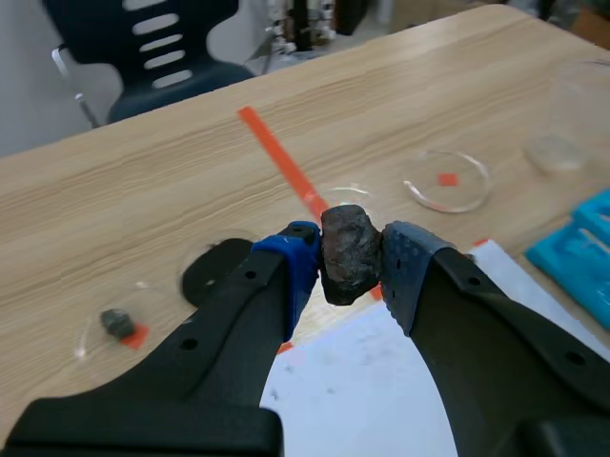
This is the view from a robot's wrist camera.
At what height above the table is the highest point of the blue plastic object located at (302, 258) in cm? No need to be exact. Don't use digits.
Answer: Twenty centimetres
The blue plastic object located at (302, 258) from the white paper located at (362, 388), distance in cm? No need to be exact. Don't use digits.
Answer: Twenty centimetres
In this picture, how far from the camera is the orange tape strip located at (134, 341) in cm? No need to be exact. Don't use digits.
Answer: Thirty-one centimetres
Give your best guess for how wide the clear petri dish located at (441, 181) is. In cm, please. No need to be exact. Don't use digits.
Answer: Nine centimetres
